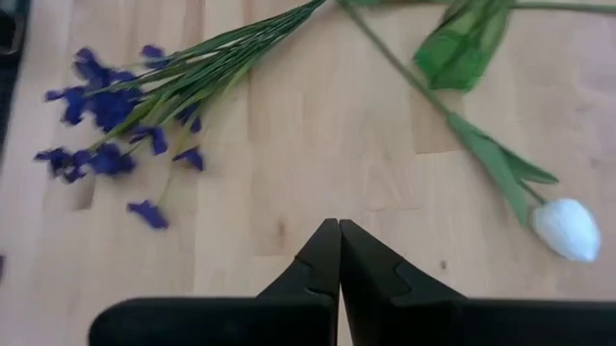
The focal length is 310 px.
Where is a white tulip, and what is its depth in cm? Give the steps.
Position in the image: (565, 227)
Endpoints: (551, 248), (588, 211)
Apparent span = sqrt((588 - 551)^2 + (248 - 211)^2) = 52 px
Actual span: about 3.6 cm
Distance from the camera = focal length * actual span / apparent span = 310 * 3.6 / 52 = 21.5 cm
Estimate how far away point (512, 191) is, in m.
0.24
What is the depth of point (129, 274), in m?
0.25
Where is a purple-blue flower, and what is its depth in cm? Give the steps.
Position in the image: (144, 208)
Endpoints: (134, 203), (167, 226)
Apparent span = sqrt((167 - 134)^2 + (226 - 203)^2) = 40 px
Actual span: about 3.2 cm
Distance from the camera = focal length * actual span / apparent span = 310 * 3.2 / 40 = 24.8 cm
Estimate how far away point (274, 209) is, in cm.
25.8
